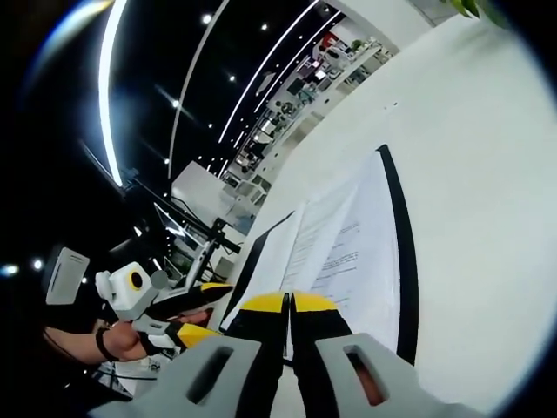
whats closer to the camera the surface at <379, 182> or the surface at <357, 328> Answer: The surface at <357, 328>
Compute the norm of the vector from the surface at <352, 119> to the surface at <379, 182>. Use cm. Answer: About 36.7cm
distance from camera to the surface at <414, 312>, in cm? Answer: About 9.7cm
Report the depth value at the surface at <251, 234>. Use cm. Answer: About 72.8cm
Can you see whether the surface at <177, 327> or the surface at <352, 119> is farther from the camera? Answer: The surface at <352, 119>
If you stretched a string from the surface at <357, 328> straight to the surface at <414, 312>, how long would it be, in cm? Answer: About 4.8cm
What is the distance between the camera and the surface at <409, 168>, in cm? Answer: About 18.6cm
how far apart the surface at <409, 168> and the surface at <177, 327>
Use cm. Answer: About 33.1cm
